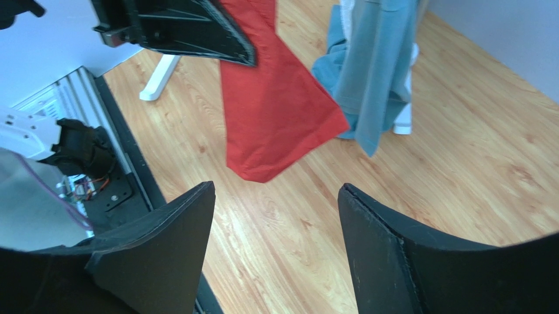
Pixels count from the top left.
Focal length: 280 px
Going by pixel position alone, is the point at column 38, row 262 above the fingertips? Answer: no
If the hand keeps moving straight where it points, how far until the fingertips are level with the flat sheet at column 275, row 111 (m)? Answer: 0.070
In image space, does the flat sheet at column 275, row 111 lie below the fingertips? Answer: no
